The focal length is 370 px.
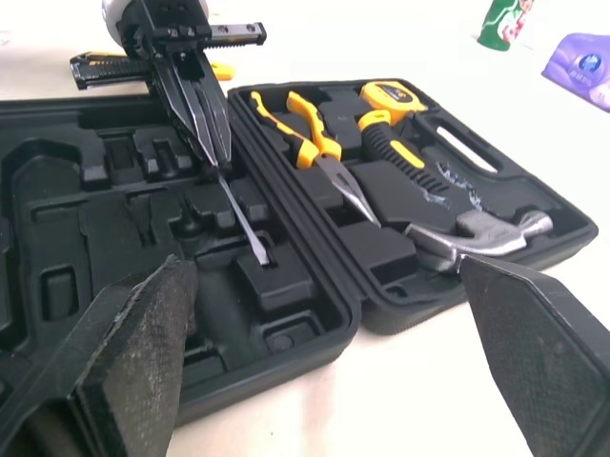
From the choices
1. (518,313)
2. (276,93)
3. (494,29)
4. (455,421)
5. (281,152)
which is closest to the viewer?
(518,313)

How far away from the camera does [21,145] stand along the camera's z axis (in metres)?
0.226

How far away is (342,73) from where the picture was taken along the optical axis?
433mm

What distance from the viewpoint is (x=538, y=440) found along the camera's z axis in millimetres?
68

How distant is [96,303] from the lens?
2.69 inches

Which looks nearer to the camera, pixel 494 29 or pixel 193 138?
pixel 193 138

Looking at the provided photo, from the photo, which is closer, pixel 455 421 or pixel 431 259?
pixel 455 421

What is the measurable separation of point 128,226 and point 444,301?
163mm

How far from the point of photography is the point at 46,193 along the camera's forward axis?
213 millimetres

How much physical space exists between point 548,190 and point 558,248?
0.068 meters

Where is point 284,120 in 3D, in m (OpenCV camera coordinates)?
(-0.016, -0.085, 0.290)

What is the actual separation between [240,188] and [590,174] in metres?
0.327

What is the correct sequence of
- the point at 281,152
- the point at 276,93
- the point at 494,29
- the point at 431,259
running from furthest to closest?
the point at 494,29 > the point at 276,93 > the point at 281,152 > the point at 431,259

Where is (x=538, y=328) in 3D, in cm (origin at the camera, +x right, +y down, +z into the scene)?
(4.2, 1.8, 6.7)

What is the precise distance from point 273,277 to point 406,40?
523 millimetres

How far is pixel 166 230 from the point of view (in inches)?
7.71

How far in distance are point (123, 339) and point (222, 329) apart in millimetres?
112

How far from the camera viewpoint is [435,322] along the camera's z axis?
0.195 meters

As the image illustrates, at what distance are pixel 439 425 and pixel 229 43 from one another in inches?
9.67

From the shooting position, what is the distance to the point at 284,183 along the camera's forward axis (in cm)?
23.0

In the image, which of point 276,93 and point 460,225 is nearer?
point 460,225

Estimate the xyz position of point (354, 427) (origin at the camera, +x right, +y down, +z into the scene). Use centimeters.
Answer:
(2.0, 8.1, 15.2)

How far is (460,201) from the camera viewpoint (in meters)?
0.245
